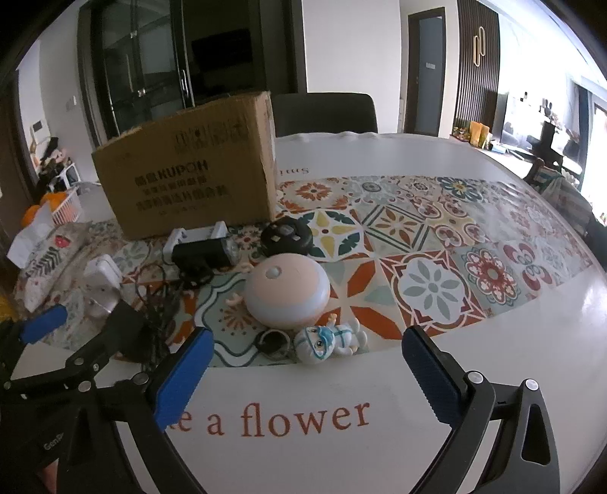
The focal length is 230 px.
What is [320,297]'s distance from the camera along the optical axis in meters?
0.176

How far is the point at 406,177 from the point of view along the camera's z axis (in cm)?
36.9

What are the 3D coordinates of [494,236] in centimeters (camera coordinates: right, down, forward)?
(26.6, -3.6, 25.2)

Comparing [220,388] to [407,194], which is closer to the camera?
[220,388]

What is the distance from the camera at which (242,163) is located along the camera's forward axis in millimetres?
219

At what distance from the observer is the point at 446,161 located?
44.5 centimetres

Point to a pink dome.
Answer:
[286,291]

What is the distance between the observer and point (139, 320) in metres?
0.159

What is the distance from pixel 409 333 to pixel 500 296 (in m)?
0.178

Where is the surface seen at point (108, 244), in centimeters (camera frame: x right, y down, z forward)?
(-33.4, -2.9, 28.8)

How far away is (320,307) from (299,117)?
2.424 feet

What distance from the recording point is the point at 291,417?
13.4 centimetres

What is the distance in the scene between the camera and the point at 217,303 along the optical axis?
0.204 m

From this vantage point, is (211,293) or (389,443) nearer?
(389,443)

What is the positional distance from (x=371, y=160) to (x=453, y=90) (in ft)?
8.341

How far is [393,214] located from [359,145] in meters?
0.301

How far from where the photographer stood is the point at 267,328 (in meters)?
0.184

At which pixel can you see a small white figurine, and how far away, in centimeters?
[326, 344], 14.8 centimeters
